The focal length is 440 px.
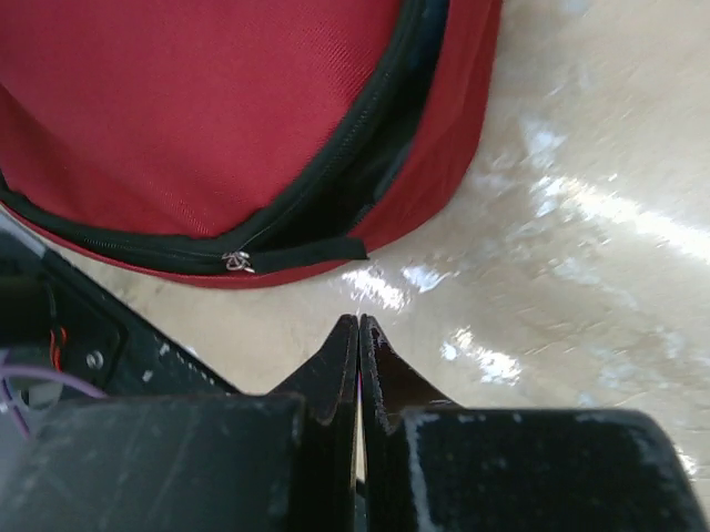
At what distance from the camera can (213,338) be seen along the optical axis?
0.33 meters

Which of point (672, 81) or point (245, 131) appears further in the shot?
point (672, 81)

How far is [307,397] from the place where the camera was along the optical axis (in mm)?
80

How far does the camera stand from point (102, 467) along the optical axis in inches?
1.21

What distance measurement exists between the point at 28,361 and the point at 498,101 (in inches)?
17.92

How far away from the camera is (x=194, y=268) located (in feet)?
0.60

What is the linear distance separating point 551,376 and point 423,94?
17.1 centimetres

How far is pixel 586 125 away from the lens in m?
0.23

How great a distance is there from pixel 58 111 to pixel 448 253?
0.690ft

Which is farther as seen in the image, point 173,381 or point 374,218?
point 173,381

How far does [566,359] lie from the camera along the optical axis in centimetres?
23.9

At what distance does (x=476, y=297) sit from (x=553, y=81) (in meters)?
0.13

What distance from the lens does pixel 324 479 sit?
2.07 inches

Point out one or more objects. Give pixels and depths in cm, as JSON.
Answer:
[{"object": "bag", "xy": [200, 111], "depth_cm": 16.6}]

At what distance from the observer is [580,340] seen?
0.774 ft

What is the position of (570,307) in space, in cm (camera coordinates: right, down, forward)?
(11.3, 1.9, 23.7)

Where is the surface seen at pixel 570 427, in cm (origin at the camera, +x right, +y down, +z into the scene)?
(1.5, 1.2, 3.2)

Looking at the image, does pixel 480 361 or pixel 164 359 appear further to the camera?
pixel 164 359
